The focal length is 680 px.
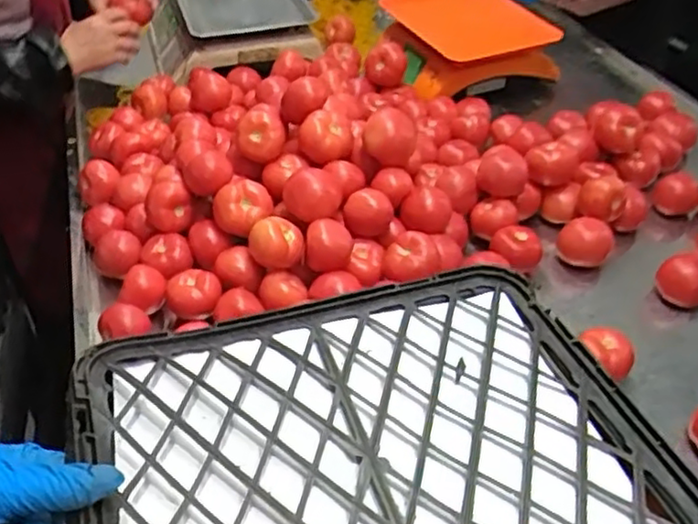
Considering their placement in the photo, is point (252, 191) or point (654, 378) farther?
point (252, 191)

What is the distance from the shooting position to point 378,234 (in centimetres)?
91.0

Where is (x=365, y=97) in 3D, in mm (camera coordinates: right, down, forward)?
(27, -281, 1183)

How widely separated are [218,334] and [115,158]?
27.32 inches

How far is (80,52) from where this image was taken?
122.1cm

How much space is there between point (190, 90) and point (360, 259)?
1.808 feet

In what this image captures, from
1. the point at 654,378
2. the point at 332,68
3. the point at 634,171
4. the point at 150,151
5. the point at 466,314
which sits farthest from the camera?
the point at 332,68

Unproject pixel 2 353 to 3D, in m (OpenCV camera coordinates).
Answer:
(-0.579, 0.152, 1.105)

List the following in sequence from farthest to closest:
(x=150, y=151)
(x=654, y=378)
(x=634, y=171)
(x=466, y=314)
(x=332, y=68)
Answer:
(x=332, y=68) > (x=150, y=151) > (x=634, y=171) > (x=654, y=378) > (x=466, y=314)

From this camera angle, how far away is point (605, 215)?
945 millimetres

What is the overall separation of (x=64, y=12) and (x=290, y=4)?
1.511ft

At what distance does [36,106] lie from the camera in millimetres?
1131

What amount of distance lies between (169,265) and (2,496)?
587mm

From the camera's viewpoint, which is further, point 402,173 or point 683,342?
point 402,173

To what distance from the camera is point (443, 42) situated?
53.99 inches

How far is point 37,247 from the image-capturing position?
4.795 ft

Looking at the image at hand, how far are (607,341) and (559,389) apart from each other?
356 millimetres

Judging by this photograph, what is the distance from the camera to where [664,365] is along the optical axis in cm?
81.0

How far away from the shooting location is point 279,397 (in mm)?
441

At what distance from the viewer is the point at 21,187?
1.22 m

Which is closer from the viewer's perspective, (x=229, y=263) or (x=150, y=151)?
(x=229, y=263)

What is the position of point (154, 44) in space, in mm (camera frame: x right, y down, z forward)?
(-433, -481, 1511)

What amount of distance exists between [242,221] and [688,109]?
720mm
